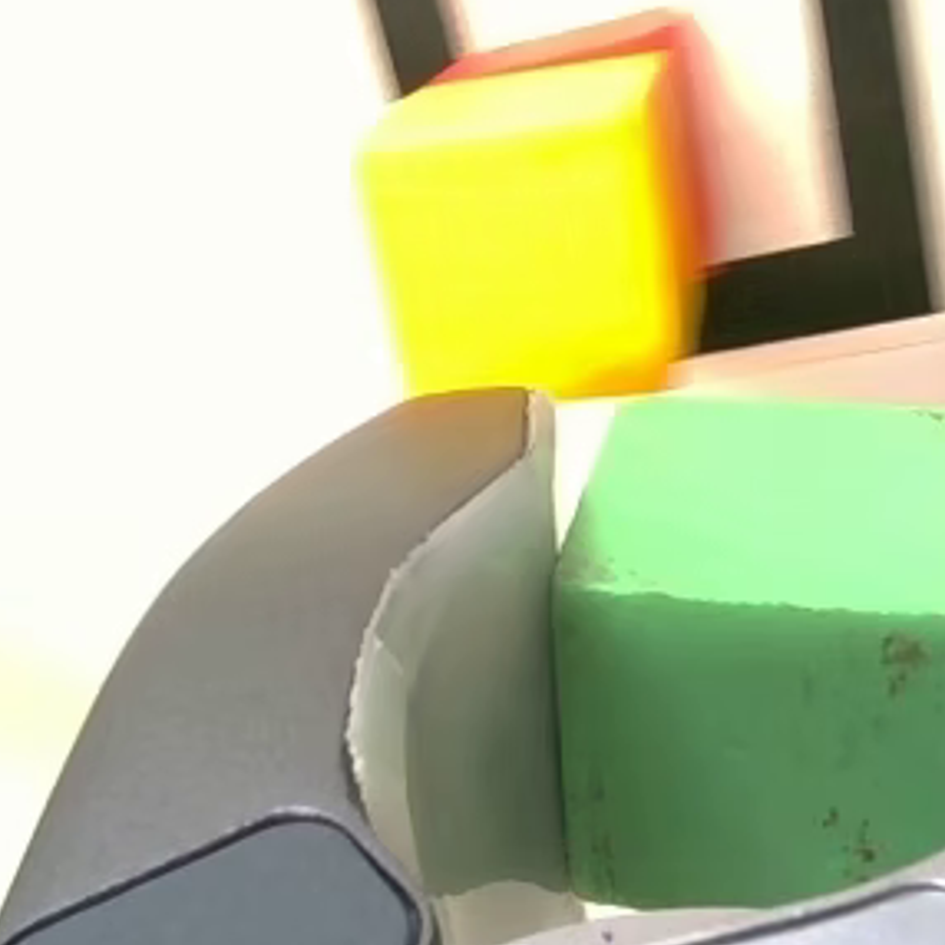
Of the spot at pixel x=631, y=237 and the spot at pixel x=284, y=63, the spot at pixel x=284, y=63 is lower.
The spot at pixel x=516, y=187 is 3.2in above the table.
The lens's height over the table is 9.8in.
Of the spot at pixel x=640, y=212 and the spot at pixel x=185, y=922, the spot at pixel x=640, y=212 is lower.
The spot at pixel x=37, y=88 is 0.0in above the table.
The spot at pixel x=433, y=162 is 3.2in above the table.
